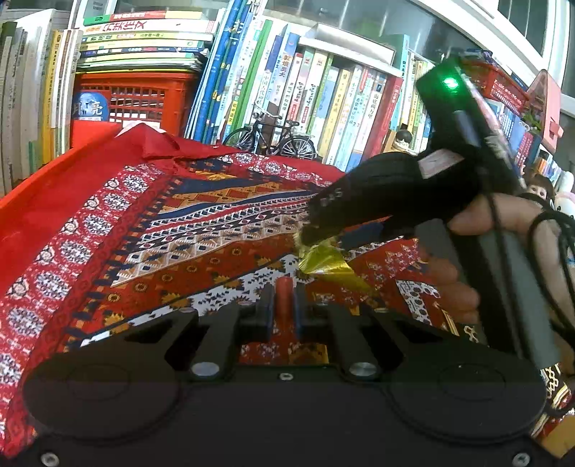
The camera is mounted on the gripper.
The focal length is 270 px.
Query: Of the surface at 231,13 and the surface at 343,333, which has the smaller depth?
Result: the surface at 343,333
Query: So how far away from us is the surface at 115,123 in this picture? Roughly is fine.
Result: approx. 0.35 m
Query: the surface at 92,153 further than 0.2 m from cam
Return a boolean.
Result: true
